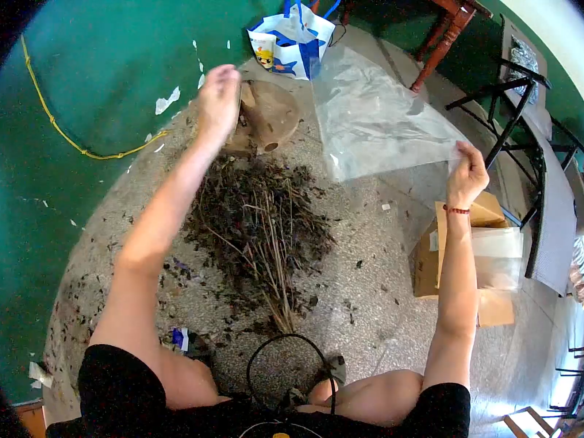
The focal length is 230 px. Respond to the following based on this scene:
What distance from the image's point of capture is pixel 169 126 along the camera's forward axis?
746mm

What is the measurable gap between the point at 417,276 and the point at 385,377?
475 millimetres

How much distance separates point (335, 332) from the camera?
57.8 cm

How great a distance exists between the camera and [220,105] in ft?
0.838

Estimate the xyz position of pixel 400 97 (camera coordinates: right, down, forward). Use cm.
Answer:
(20.7, -24.1, 35.6)

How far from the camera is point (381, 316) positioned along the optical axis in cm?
60.4

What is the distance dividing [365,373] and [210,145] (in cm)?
70.1

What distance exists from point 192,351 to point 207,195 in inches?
17.03

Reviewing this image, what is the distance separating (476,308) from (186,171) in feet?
1.557

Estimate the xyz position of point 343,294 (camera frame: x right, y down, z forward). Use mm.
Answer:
(150, 221, 623)

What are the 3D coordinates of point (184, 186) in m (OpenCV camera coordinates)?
(-0.139, -0.042, 0.265)

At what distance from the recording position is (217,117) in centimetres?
25.8

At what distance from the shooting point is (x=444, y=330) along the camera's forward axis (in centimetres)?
26.2

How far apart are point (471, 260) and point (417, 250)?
41.9 cm

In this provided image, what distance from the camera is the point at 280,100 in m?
0.782

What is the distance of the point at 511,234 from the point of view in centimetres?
41.1

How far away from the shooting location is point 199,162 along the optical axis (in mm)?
268
